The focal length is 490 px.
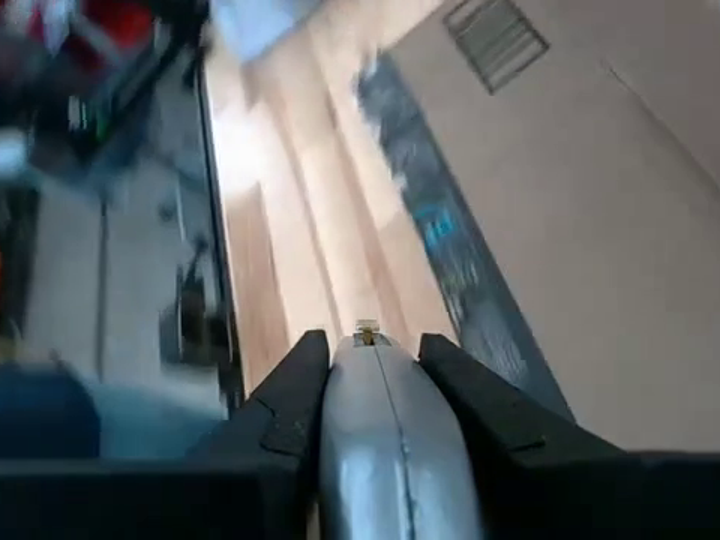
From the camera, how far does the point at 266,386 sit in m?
0.077

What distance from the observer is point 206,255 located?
0.430 meters

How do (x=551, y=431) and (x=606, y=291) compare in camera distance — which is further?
(x=606, y=291)

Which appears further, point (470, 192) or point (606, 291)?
point (470, 192)

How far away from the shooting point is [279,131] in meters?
0.424

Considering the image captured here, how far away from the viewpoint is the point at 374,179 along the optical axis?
0.334m

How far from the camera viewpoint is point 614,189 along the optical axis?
9.25 inches

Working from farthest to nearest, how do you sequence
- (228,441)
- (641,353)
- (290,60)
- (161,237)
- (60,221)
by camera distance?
1. (60,221)
2. (161,237)
3. (290,60)
4. (641,353)
5. (228,441)

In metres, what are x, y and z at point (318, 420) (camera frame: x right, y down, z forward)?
(-0.006, 0.022, 0.070)

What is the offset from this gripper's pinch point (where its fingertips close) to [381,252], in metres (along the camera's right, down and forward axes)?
(0.010, -0.029, 0.200)

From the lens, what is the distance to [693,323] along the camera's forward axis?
0.657 feet

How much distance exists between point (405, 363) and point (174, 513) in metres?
0.055

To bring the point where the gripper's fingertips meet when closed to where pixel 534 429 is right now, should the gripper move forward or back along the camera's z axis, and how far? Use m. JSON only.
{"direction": "back", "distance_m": 0.045}

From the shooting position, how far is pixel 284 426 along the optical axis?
6.4cm

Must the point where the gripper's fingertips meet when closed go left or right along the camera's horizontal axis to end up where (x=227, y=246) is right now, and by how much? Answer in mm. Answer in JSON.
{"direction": "left", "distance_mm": 119}

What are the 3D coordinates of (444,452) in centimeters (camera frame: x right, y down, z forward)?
(1.1, 2.4, 6.4)

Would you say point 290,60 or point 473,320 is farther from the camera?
point 290,60

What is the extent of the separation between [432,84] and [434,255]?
4.83 inches

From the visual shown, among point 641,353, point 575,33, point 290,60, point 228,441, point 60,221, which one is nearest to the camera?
point 228,441

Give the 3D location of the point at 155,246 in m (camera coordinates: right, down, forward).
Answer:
(-0.970, -0.110, 2.241)

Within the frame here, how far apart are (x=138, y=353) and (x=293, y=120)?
191.3 cm

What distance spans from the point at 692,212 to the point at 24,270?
13.020ft

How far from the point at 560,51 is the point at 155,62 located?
0.518 metres

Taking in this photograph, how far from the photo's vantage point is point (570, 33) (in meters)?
0.276

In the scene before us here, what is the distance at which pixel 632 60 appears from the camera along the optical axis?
250 mm

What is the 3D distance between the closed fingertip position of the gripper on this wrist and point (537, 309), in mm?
153

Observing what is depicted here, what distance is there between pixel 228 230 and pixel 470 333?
25.2 centimetres
